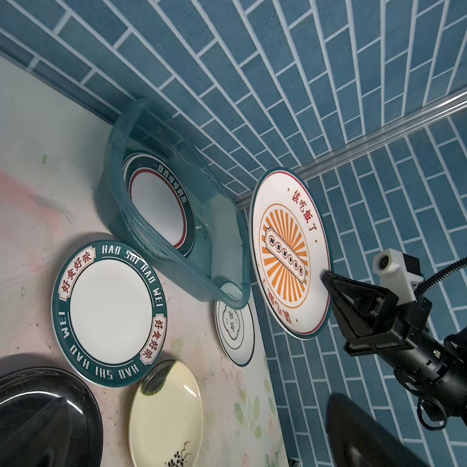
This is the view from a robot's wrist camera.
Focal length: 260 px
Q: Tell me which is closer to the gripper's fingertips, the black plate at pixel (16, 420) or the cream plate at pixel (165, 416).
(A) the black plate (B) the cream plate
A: A
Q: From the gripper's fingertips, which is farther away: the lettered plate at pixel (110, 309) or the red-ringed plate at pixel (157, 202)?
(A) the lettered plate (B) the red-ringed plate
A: B
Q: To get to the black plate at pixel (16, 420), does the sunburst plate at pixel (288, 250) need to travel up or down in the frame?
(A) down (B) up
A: A
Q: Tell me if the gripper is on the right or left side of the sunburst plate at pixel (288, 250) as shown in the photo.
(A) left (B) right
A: A
